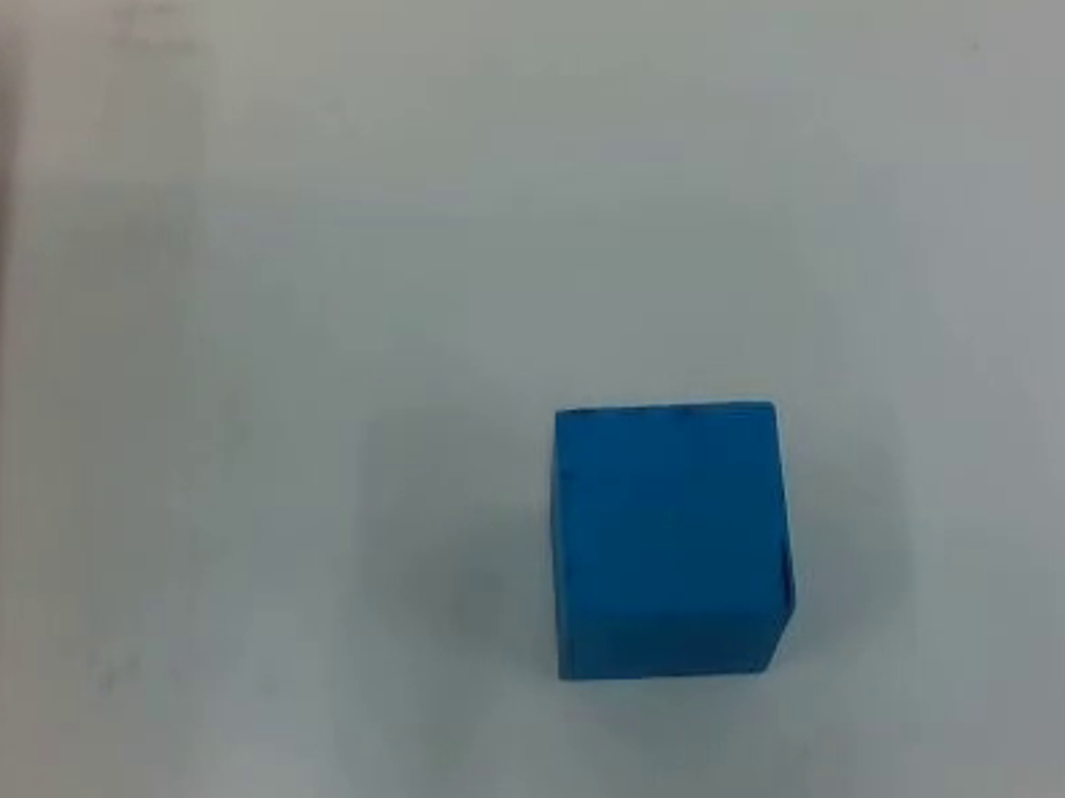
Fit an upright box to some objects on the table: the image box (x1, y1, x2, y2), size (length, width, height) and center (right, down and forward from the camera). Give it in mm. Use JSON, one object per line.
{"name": "blue cube", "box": [550, 402, 795, 679], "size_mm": [50, 50, 53], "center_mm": [29, 36, 376]}

